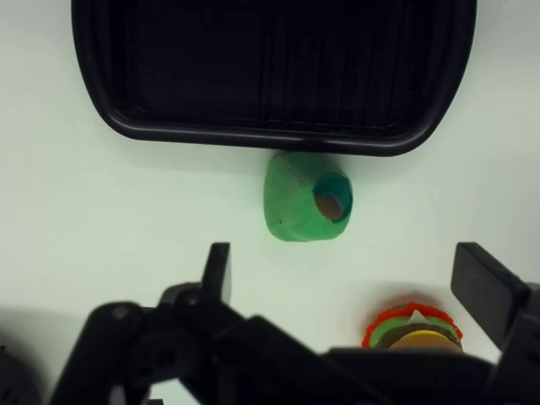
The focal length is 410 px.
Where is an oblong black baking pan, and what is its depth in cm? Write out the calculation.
Pixel: (297, 75)
Edge pixels: (83, 77), (460, 77)
Size in the image = 460 - 83 = 377 px
Actual size ≈ 25.2 cm
Distance from the camera = focal length × actual size / size in the image = 410 × 25.2 / 377 = 27.4 cm
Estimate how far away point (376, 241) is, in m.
0.325
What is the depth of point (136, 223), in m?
0.341
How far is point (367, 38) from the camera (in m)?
0.285
